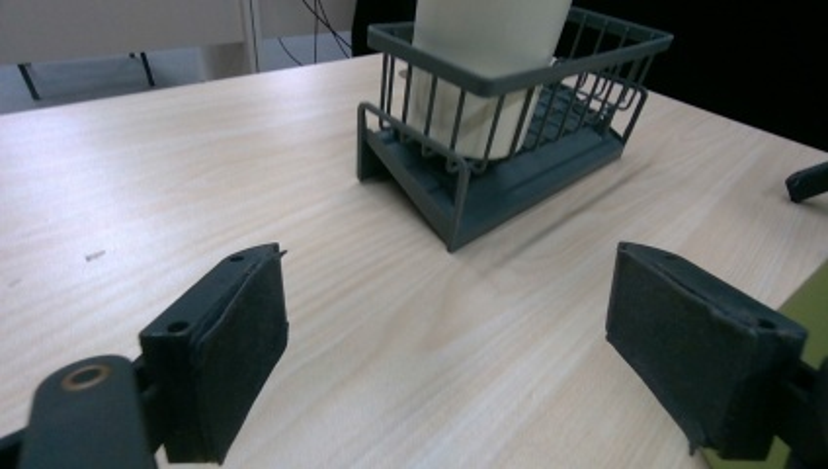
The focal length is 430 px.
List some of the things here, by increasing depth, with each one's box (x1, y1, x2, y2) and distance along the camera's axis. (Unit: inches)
1. black plastic part: [141, 244, 289, 463]; 2.8 in
2. black plastic part: [607, 242, 807, 459]; 2.9 in
3. white cylindrical container: [410, 0, 570, 158]; 8.0 in
4. black plastic part: [357, 104, 623, 252]; 9.2 in
5. black plastic part: [785, 162, 828, 203]; 13.6 in
6. dark gray dish rack: [357, 8, 672, 252]; 14.8 in

